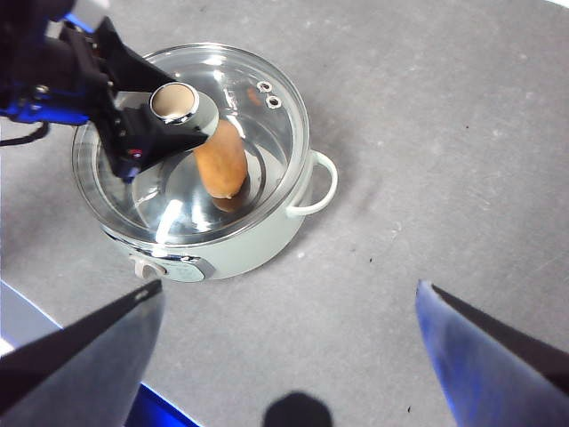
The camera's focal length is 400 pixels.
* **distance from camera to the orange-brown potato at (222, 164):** 0.429 meters.
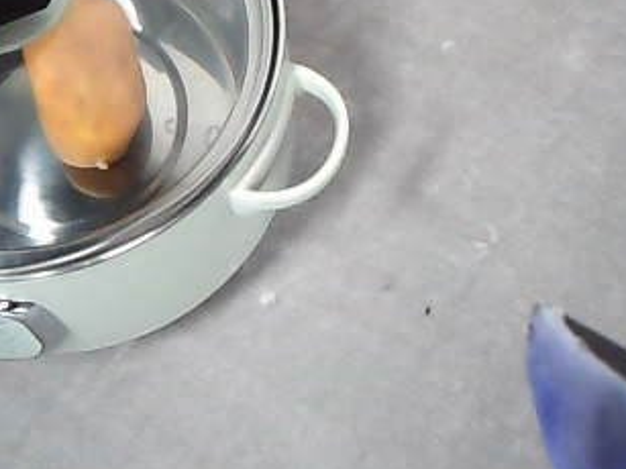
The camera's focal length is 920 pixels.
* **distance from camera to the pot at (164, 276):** 0.409 meters.
